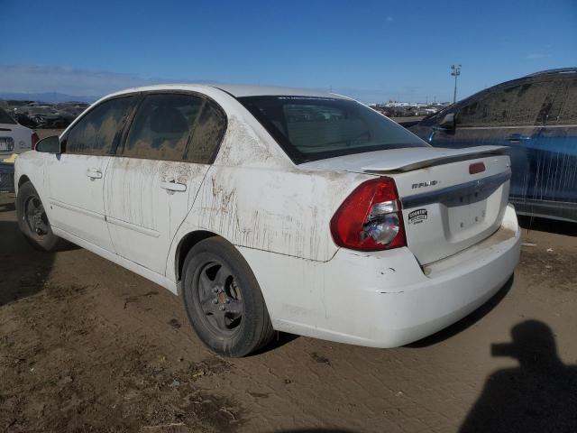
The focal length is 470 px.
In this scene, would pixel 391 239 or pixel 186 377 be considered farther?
pixel 186 377

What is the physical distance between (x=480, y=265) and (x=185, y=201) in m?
1.70

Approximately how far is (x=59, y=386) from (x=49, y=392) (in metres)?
0.06

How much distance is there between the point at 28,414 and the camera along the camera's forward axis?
2.35 m

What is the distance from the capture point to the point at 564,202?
4766mm

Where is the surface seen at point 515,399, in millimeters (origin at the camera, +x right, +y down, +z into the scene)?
(1174, 945, 2432)

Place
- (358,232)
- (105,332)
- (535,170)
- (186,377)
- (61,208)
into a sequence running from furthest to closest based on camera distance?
(535,170) > (61,208) > (105,332) > (186,377) > (358,232)

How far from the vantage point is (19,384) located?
260 centimetres

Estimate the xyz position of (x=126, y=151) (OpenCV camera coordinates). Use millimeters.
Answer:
(-1183, -478, 3436)

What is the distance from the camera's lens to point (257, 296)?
251 centimetres

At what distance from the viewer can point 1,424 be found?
7.47 feet

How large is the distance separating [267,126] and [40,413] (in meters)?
1.91

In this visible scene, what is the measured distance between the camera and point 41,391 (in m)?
2.54

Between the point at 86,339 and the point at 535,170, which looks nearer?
the point at 86,339

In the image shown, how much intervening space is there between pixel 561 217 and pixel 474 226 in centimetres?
266

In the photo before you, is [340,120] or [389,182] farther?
[340,120]

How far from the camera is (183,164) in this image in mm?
2918

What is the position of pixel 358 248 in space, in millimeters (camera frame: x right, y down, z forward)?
(317, 145, 2133)

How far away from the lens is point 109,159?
139 inches

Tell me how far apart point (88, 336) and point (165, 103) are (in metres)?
1.68

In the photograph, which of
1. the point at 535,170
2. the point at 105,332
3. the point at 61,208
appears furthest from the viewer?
the point at 535,170

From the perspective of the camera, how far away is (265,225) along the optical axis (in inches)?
94.0

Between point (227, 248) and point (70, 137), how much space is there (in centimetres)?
247
